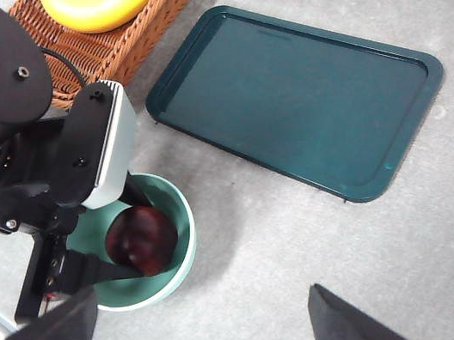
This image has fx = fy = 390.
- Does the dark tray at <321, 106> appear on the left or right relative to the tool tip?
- The dark tray at <321, 106>? right.
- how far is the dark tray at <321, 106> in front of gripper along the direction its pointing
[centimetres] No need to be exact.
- 29 centimetres.
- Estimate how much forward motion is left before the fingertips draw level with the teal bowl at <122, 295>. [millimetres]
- 168 millimetres ahead.
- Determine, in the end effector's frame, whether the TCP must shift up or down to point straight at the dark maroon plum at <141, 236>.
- Go down.
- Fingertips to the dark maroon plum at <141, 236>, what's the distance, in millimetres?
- 201 millimetres from the fingertips.
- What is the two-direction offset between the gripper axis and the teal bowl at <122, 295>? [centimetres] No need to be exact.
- It's 7 centimetres to the left and 11 centimetres down.
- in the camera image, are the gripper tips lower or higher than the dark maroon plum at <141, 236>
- In the camera image, the gripper tips appear lower than the dark maroon plum at <141, 236>.
